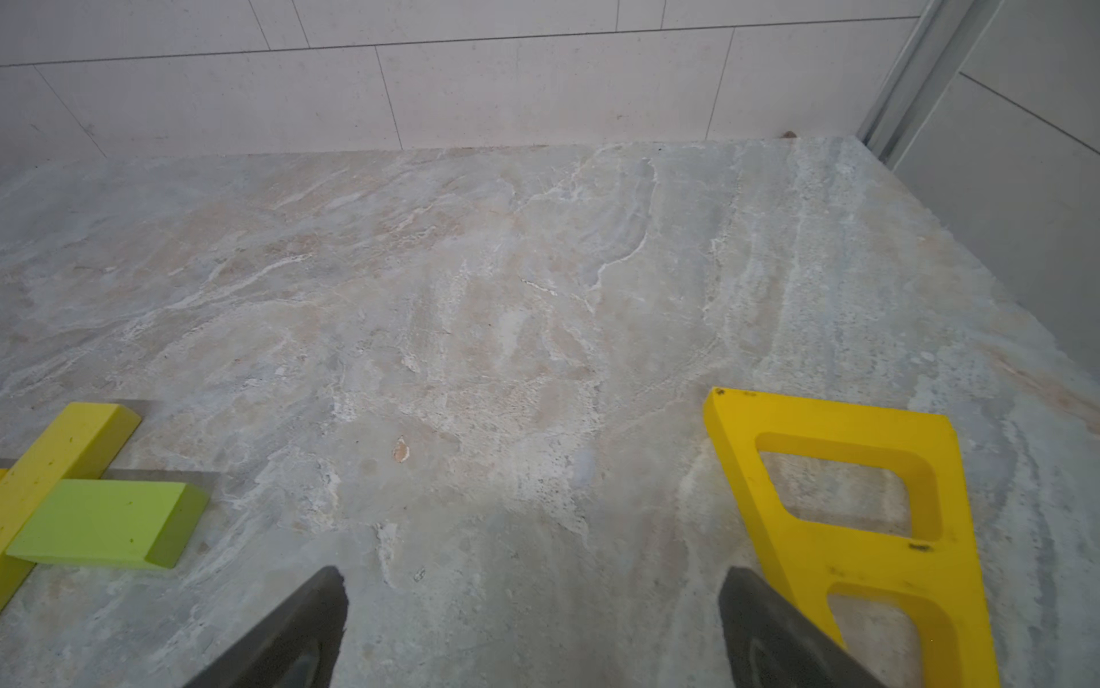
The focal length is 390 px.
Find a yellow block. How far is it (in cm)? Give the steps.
Pixel: (922, 571)
Opposite edges: (758, 555), (970, 517)
Span in pixels = sqrt((970 - 758)^2 + (555 - 517)^2) = 215 px
Actual span ≈ 8.1 cm
Depth = focal length * actual span / span in pixels = 390 * 8.1 / 215 = 14.7 cm
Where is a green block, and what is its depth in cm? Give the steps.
Pixel: (124, 524)
Opposite edges: (104, 566), (108, 480)
Span in pixels = sqrt((108 - 104)^2 + (566 - 480)^2) = 86 px
Actual span ≈ 3.6 cm
Depth = focal length * actual span / span in pixels = 390 * 3.6 / 86 = 16.3 cm
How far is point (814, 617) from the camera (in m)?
0.135
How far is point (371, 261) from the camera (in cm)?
28.7
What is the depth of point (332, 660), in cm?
8.7
